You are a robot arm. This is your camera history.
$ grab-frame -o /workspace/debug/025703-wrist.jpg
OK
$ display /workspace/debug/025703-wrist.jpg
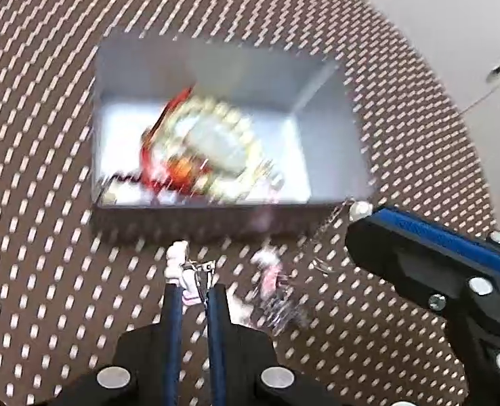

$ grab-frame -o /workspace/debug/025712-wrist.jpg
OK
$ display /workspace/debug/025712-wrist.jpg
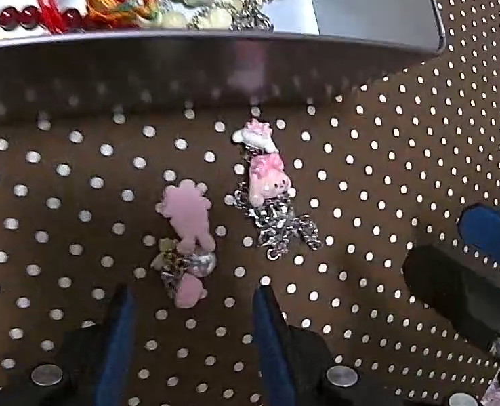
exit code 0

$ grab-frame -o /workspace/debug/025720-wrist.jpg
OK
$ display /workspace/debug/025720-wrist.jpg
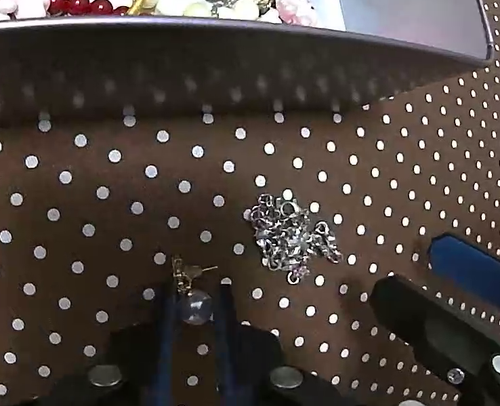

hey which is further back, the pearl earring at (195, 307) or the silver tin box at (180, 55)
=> the pearl earring
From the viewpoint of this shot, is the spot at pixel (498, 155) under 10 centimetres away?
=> nope
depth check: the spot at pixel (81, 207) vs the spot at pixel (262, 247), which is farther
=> the spot at pixel (262, 247)
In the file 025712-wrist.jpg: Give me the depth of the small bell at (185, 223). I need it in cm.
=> 19.3 centimetres
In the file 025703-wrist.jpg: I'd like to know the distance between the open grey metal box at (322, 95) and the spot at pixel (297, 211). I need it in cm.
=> 11.3 centimetres
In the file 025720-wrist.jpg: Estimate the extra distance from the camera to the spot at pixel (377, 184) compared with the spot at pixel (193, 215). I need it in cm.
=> 4.0 centimetres
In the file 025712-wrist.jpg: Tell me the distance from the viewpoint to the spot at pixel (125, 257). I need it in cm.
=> 18.2 centimetres
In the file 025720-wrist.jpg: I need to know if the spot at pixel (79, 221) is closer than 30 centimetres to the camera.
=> yep
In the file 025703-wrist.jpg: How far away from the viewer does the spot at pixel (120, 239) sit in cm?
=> 26.8 centimetres
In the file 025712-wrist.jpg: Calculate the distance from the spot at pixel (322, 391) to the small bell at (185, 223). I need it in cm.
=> 12.5 centimetres
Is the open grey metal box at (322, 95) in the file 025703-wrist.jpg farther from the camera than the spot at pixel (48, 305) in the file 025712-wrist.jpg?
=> yep
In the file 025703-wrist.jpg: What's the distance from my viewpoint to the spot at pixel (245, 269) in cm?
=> 29.6 centimetres
